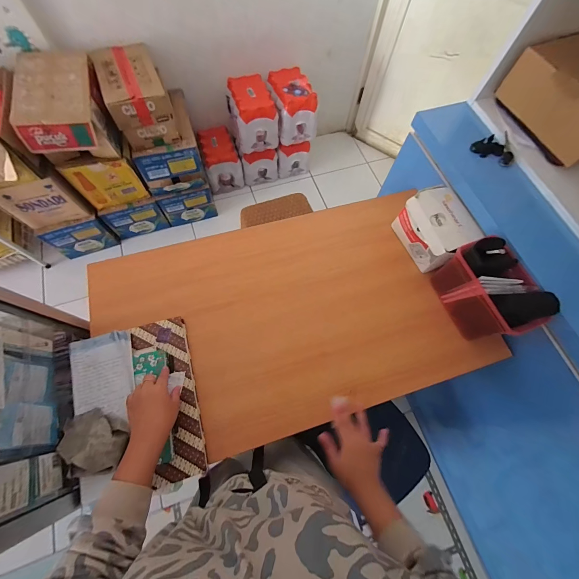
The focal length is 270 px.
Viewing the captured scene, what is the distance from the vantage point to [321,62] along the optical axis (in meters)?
1.45

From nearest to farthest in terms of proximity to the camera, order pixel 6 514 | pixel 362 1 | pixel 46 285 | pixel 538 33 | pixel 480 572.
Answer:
pixel 6 514
pixel 538 33
pixel 480 572
pixel 362 1
pixel 46 285

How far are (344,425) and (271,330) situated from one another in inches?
9.86

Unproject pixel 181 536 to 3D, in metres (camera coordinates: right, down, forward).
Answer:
(-0.121, 0.276, 0.304)

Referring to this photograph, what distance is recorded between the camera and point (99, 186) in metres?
1.19

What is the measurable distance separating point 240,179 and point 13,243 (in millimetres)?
1140

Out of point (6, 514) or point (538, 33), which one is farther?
point (538, 33)

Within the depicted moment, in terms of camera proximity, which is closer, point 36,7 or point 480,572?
point 36,7

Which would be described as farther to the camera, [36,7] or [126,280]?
[36,7]

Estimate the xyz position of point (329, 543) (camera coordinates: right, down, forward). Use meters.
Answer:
(0.038, 0.242, 0.260)

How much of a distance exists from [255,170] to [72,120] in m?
0.85

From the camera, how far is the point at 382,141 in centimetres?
175.2

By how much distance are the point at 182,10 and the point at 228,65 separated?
267mm

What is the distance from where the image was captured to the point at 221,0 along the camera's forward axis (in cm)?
120.4

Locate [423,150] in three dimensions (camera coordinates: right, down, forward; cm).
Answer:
(35.5, -36.8, 71.9)

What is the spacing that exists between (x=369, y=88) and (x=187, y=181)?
118.6 centimetres

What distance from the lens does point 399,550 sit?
37.5cm

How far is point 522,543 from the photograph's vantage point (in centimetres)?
111.9

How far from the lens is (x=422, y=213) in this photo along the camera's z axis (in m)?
0.62

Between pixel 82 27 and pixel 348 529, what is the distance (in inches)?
67.41

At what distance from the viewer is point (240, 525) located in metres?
0.31

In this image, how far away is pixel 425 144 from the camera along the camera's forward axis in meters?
0.71

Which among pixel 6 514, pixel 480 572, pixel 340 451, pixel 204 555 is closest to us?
pixel 204 555
